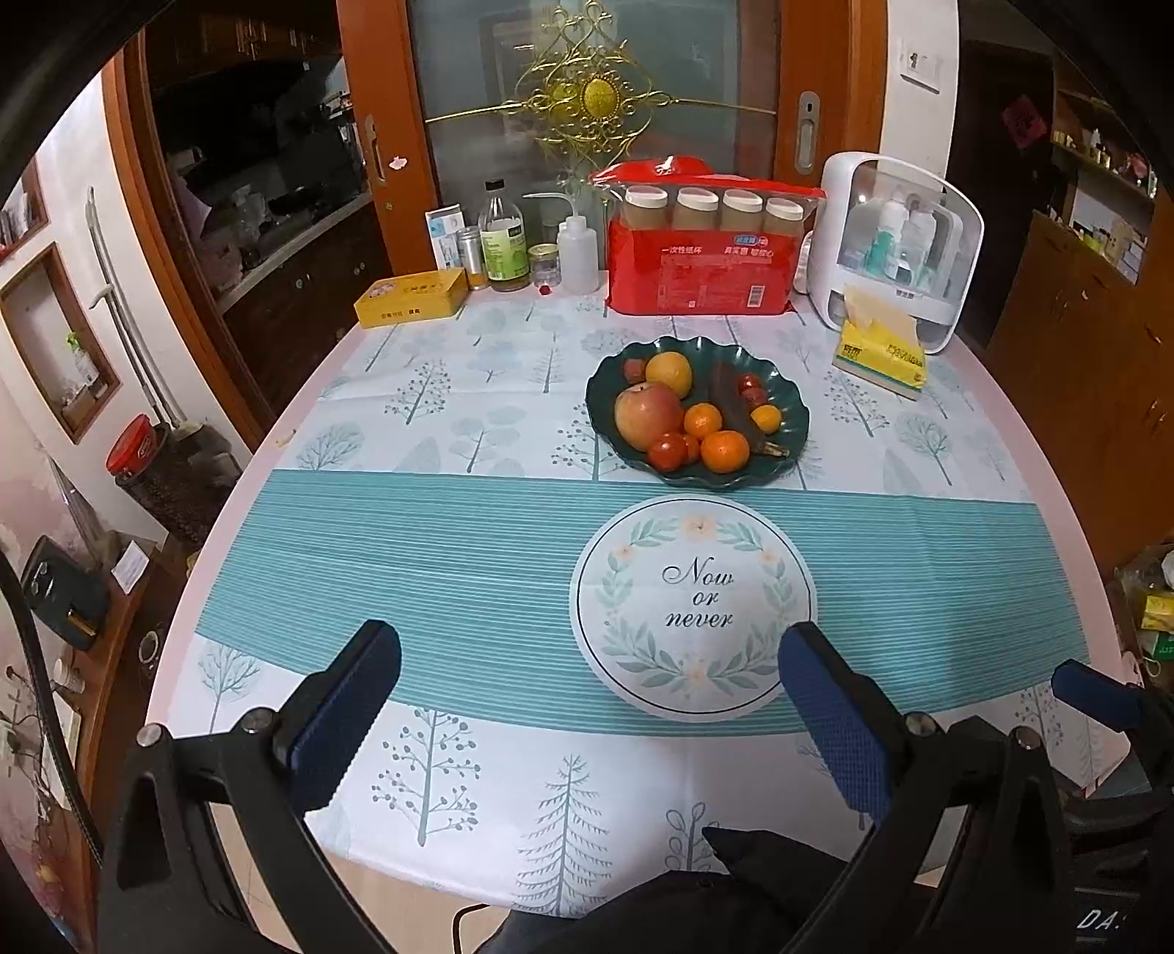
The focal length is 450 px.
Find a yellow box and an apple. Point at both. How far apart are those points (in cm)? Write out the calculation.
Yellow box: pixel (422, 296), depth ≈ 63.6 cm
Apple: pixel (650, 412), depth ≈ 40.5 cm
Gap in the image plane ≈ 40.0 cm
Depth gap = 63.6 − 40.5 = 23.1 cm
Straight-line distance = √(gap in the image plane² + depth gap²) = √(40.0² + 23.1²) = 46.2 cm
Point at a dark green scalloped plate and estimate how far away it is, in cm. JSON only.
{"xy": [703, 352], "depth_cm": 52.8}
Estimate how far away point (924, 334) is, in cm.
54.6
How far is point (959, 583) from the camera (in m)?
0.323
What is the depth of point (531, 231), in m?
0.680
